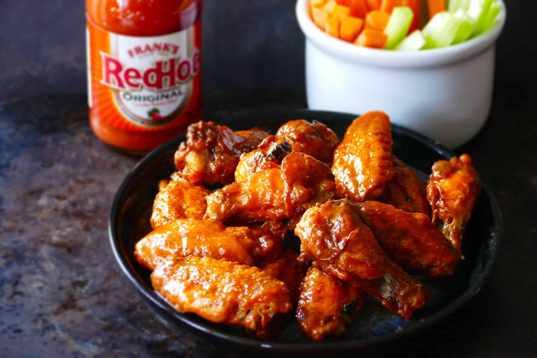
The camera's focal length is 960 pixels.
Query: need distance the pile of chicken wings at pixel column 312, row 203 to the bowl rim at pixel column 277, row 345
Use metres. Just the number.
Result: 0.094
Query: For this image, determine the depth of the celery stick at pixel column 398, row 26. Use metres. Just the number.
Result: 0.709
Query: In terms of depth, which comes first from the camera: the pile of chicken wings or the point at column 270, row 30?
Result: pile of chicken wings
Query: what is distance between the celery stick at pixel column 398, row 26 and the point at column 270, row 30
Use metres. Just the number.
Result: 0.189
